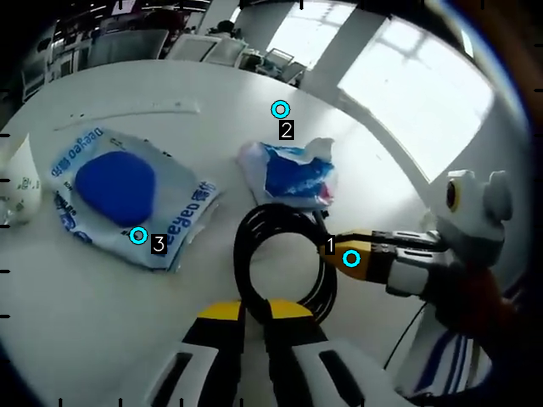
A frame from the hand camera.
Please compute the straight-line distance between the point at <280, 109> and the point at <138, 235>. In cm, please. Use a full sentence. Taking depth into account, the point at <280, 109> and the point at <138, 235> are 43.7 centimeters apart.
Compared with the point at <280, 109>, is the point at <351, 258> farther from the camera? No
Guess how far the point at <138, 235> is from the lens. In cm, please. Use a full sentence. The image puts the point at <138, 235> at a depth of 12.6 centimeters.
